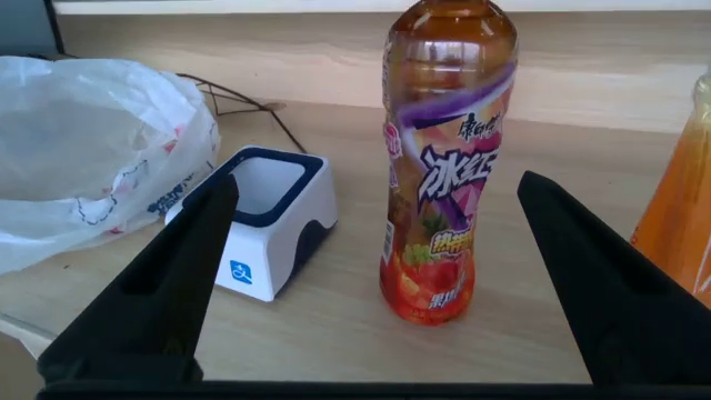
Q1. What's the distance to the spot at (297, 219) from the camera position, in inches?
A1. Depth: 10.5in.

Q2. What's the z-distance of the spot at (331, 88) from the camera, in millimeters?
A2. 627mm from the camera.

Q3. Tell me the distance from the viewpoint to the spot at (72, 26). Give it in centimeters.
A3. Roughly 74.7cm from the viewpoint.

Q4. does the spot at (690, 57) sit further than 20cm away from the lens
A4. yes

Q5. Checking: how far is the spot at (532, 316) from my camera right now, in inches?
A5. Around 10.0in.

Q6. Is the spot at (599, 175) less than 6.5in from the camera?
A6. no

